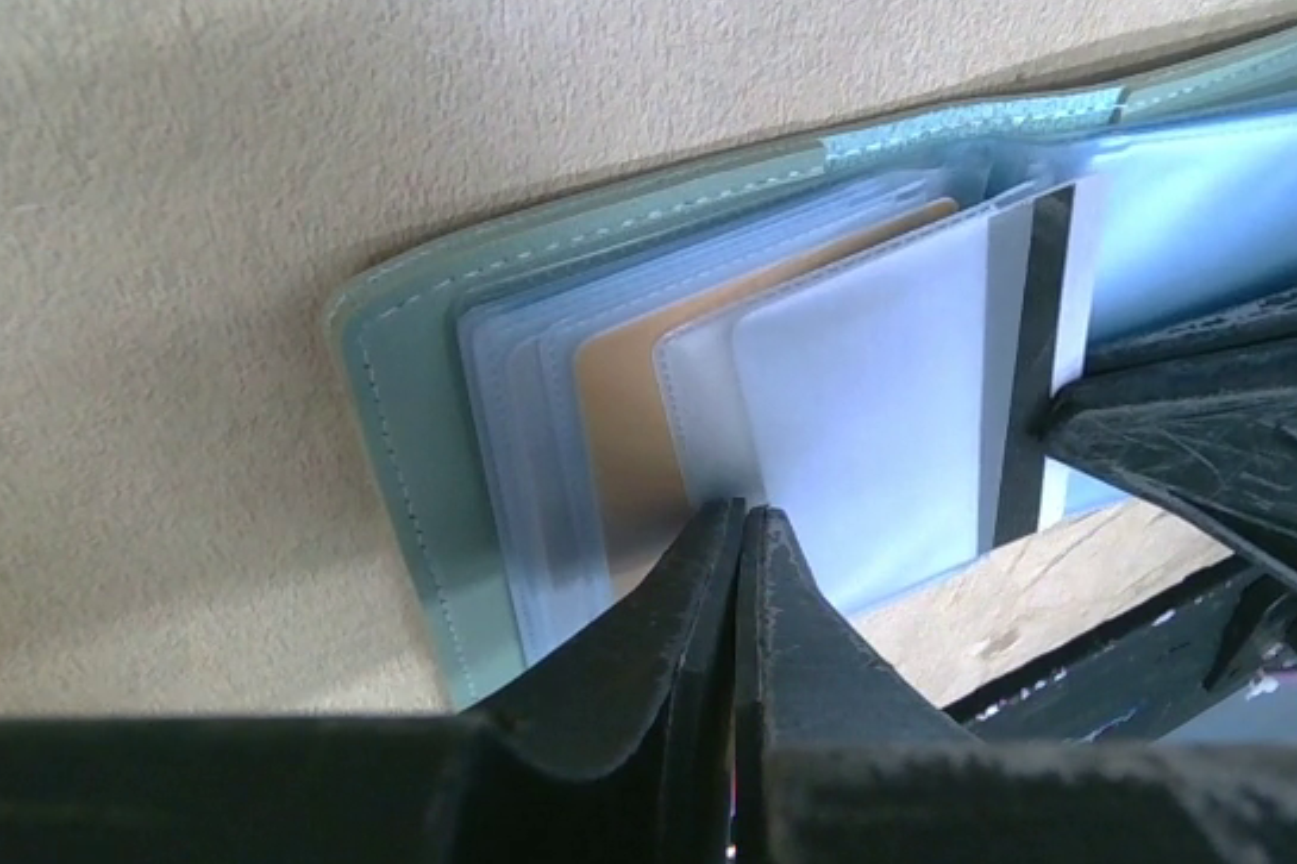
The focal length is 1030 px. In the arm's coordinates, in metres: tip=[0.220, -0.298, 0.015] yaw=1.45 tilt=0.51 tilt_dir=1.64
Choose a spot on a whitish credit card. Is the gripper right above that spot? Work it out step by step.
Whitish credit card: pixel (869, 403)
Spot straight below the gripper: (707, 467)
Error right in the image ≈ 0.022 m
Error up in the image ≈ 0.013 m
Image right, in the arm's axes = (cos(yaw), sin(yaw)) = (cos(1.45), sin(1.45)) = (0.121, 0.993)
Image up, in the arm's axes = (-sin(yaw), cos(yaw)) = (-0.993, 0.121)
Move = error right · image right + error up · image up = 0.022 · (0.121, 0.993) + 0.013 · (-0.993, 0.121) = (-0.010, 0.023) m
New position = tip + move = (0.220, -0.298) + (-0.010, 0.023) = (0.210, -0.275) m
Length of the move = √((-0.010)² + 0.023²) = 0.025 m
Lined up (within 0.02 m)? 0.025 ≥ 0.02, so no
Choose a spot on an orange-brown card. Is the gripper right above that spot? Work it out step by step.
Orange-brown card: pixel (617, 403)
Spot straight below the gripper: (707, 467)
Error right in the image ≈ -0.015 m
Error up in the image ≈ 0.028 m
Image right, in the arm's axes = (cos(yaw), sin(yaw)) = (cos(1.45), sin(1.45)) = (0.121, 0.993)
Image up, in the arm's axes = (-sin(yaw), cos(yaw)) = (-0.993, 0.121)
Move = error right · image right + error up · image up = -0.015 · (0.121, 0.993) + 0.028 · (-0.993, 0.121) = (-0.030, -0.012) m
New position = tip + move = (0.220, -0.298) + (-0.030, -0.012) = (0.190, -0.310) m
Length of the move = √((-0.030)² + (-0.012)²) = 0.032 m
Lined up (within 0.02 m)? 0.032 ≥ 0.02, so no
